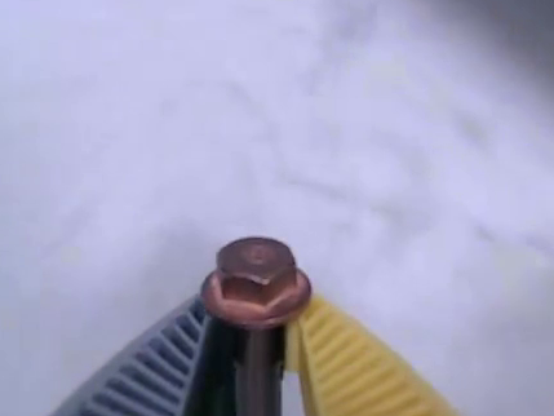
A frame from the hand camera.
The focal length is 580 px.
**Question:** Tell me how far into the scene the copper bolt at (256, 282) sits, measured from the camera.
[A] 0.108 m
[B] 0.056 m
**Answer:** A

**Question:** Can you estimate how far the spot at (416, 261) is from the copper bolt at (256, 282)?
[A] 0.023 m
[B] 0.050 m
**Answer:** B

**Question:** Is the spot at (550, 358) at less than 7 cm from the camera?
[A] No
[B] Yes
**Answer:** A

